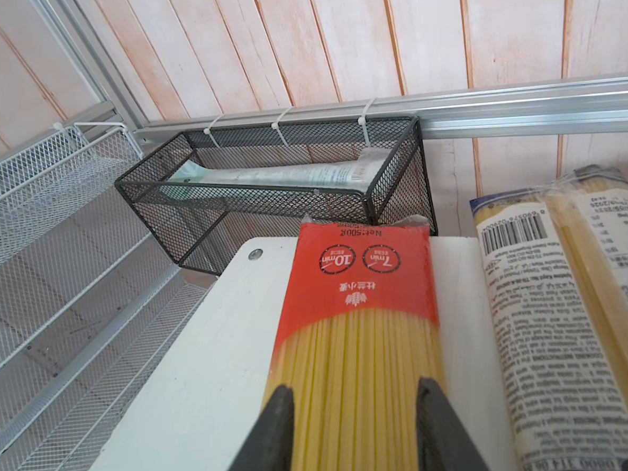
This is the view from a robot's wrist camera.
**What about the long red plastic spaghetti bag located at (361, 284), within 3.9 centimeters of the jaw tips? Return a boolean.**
false

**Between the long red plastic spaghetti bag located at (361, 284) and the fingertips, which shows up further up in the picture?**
the long red plastic spaghetti bag located at (361, 284)

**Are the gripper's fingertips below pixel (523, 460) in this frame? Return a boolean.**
false

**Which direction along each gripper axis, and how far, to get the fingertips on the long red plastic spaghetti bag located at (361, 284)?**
right: 0.8 centimeters, down: 2.9 centimeters and forward: 8.1 centimeters

